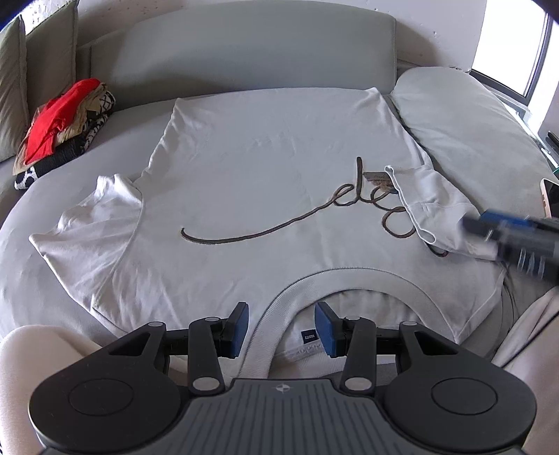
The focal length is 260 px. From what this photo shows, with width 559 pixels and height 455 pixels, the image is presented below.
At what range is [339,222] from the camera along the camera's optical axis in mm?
244

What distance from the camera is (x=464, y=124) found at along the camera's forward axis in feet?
1.130

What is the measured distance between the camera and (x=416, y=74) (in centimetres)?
47.4

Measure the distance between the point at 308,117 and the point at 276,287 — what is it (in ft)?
1.062

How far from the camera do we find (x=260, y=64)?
0.501m

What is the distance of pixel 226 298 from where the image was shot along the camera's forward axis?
0.615 ft

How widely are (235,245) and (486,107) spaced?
21.07 inches

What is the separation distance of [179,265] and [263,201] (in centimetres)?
10.8

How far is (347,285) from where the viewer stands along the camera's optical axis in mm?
190

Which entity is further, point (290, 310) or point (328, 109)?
point (328, 109)

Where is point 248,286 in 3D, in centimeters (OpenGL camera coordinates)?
(-2.8, -3.2, -19.5)

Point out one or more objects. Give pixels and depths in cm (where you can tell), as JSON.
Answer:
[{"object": "phone", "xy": [551, 197]}, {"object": "grey cushion", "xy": [464, 122], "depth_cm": 34.7}, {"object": "sofa backrest", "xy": [259, 53], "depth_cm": 48.5}, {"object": "soft white T-shirt", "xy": [262, 168], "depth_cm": 30.6}]

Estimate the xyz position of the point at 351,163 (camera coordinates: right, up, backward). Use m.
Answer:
(0.084, 0.102, -0.316)

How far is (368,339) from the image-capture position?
84 millimetres

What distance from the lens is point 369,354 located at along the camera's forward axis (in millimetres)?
73

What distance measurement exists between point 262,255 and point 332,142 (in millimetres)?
223

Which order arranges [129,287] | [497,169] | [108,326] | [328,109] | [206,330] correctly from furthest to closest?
[328,109]
[497,169]
[129,287]
[108,326]
[206,330]

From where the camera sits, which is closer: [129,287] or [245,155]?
[129,287]
